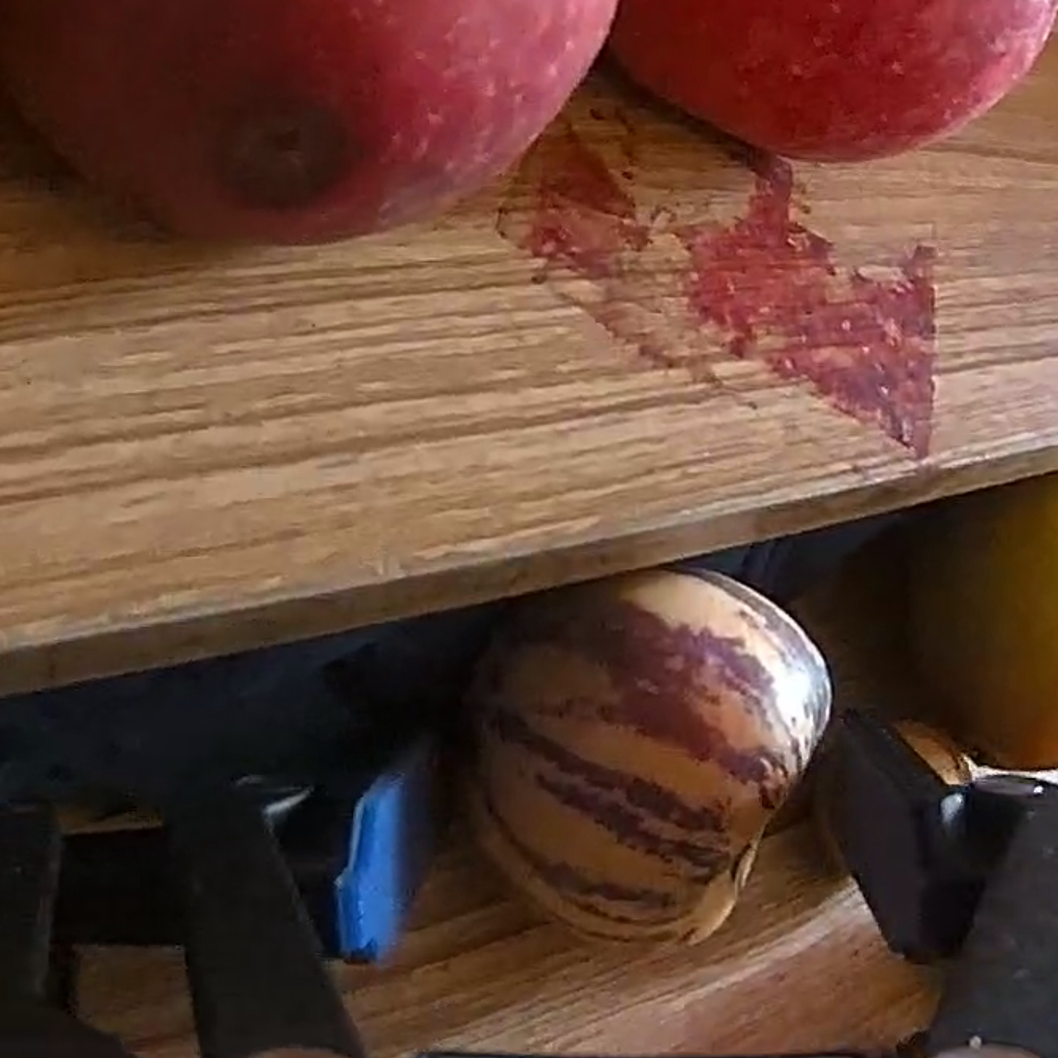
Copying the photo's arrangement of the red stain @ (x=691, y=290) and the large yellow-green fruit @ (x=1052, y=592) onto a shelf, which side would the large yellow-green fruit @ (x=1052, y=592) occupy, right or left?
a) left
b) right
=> b) right
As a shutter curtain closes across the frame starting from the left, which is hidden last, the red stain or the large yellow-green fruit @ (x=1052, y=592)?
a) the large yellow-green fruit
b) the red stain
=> a) the large yellow-green fruit
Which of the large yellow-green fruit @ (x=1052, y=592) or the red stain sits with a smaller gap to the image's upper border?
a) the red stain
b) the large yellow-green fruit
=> a) the red stain
